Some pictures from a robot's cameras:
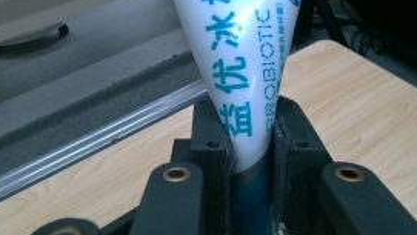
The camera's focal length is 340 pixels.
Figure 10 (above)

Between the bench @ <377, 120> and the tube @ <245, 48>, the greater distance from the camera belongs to the bench.
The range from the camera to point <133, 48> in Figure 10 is 161.9 centimeters.
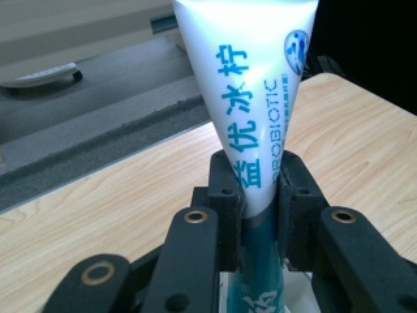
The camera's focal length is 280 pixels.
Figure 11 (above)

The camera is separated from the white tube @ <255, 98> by 7.8 centimeters.
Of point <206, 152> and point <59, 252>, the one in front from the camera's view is point <59, 252>.
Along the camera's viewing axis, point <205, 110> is 144.0 centimeters out.
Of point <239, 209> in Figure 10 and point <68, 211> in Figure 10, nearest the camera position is point <239, 209> in Figure 10.
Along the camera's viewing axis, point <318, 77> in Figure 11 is 47.6 centimeters out.
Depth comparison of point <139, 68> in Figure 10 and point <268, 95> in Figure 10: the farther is point <139, 68> in Figure 10.
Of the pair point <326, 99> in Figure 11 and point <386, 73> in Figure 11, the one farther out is point <386, 73> in Figure 11.
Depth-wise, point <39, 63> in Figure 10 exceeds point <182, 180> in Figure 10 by 153.1 centimeters.
